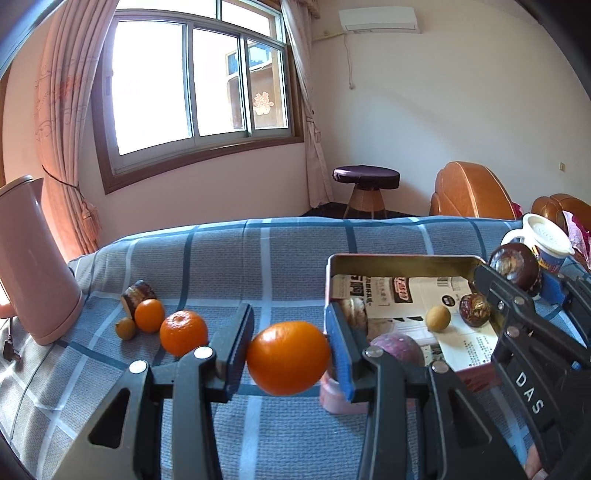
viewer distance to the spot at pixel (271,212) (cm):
188.0
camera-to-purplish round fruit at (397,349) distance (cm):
12.4
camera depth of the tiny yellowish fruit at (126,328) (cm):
19.2
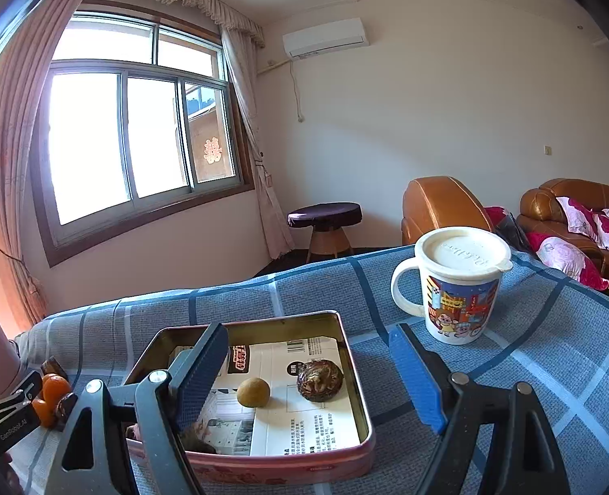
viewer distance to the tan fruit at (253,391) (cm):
17.7
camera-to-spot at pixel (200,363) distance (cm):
8.1
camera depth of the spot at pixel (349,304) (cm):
27.5
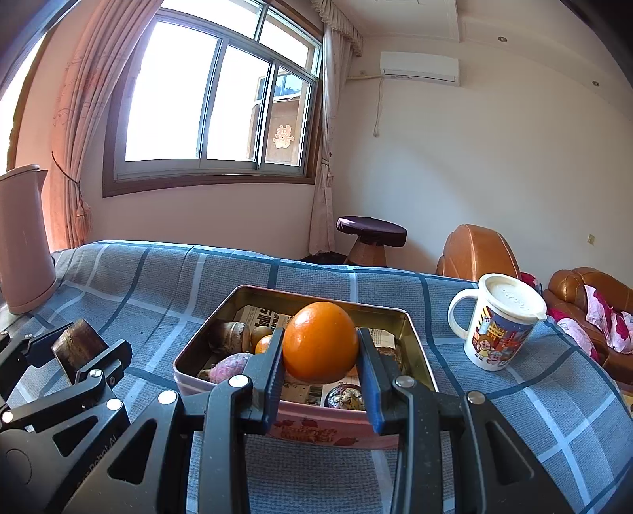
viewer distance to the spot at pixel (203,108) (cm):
108.2
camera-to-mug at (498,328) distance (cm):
20.8
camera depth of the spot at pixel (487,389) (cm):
20.5
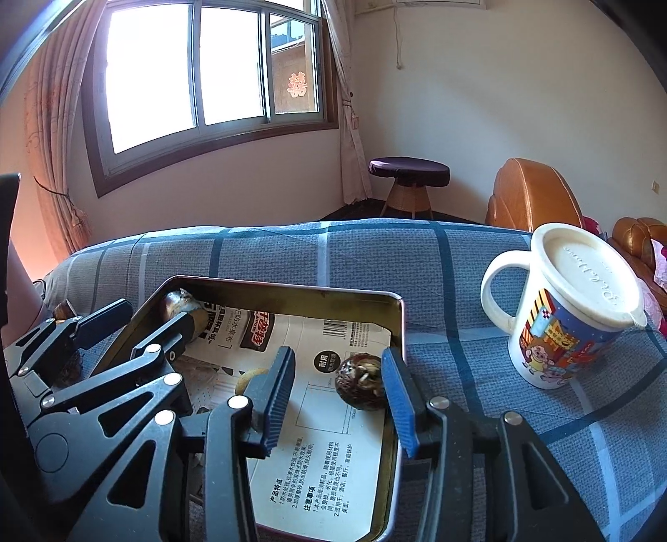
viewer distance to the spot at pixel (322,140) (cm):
178.2
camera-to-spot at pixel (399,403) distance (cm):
8.0
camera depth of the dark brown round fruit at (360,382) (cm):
13.1
